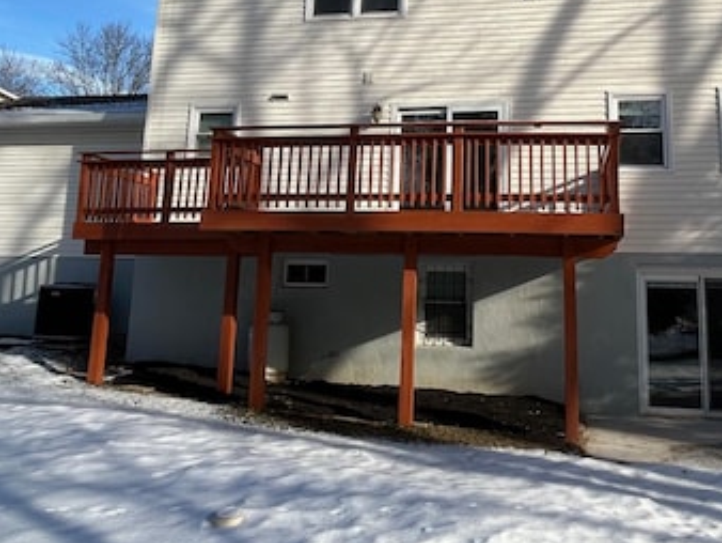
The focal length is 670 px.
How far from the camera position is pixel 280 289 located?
416 inches

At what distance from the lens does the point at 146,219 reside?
980 centimetres

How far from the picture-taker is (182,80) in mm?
11231

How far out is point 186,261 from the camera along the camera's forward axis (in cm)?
1107

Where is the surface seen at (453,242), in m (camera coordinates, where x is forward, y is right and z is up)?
(8.29, 1.16, 0.37)

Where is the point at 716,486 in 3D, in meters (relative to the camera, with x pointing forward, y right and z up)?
(5.75, 3.05, -1.82)

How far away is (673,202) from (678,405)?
2.74 meters

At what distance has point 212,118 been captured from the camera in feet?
36.5

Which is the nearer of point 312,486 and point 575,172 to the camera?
point 312,486

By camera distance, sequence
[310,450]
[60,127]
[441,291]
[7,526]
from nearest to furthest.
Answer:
[7,526], [310,450], [441,291], [60,127]

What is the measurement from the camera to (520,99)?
956 cm

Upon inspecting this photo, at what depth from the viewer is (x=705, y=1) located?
28.9 ft

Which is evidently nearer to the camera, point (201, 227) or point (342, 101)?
point (201, 227)

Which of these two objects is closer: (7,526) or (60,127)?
(7,526)

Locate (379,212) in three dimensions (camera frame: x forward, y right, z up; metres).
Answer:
(7.75, 0.23, 0.69)

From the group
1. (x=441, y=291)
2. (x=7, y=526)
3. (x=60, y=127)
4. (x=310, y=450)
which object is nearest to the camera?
(x=7, y=526)

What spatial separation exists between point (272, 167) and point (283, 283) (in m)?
1.84

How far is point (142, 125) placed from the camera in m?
12.6

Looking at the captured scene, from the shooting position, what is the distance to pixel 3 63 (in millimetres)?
38646

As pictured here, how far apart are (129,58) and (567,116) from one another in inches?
1128

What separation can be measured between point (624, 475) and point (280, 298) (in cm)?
585

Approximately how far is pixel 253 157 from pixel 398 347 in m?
3.46

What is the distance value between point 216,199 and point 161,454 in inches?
130
